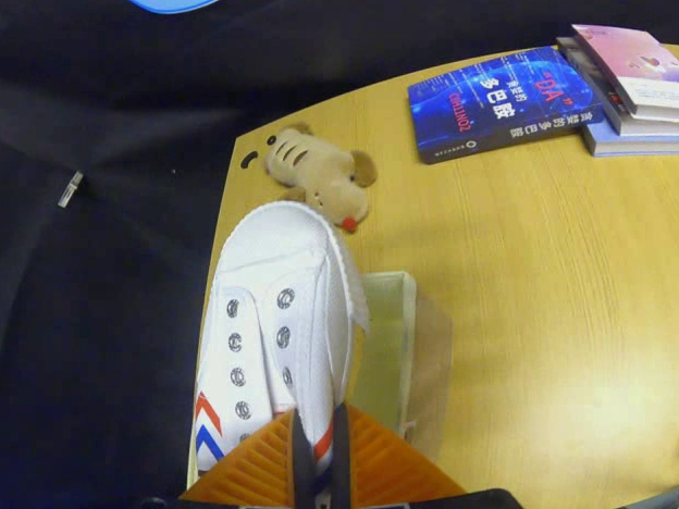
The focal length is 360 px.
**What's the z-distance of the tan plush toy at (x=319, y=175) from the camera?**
49.1 cm

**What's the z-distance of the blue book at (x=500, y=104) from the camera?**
41.0 cm

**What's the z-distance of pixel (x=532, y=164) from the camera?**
41.0 cm

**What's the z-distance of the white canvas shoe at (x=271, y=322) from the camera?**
14.3 cm

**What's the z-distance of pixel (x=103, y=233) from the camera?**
80.8 cm

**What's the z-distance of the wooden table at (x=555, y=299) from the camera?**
33.3 cm

